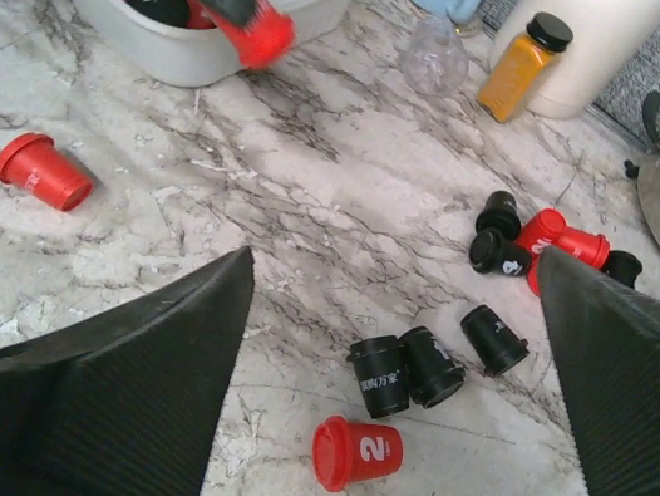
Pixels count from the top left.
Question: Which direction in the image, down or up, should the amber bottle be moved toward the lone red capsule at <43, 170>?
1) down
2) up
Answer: 1

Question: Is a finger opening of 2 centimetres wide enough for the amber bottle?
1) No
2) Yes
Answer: 1

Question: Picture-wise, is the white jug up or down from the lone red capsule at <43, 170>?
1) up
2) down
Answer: 1

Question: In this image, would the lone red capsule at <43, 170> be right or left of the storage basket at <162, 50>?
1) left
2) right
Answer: 1

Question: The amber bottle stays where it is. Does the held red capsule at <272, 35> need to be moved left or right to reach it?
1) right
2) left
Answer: 1

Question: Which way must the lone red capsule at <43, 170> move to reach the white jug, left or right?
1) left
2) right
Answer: 2

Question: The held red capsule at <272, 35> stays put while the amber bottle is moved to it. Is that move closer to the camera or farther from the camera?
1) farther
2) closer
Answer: 2

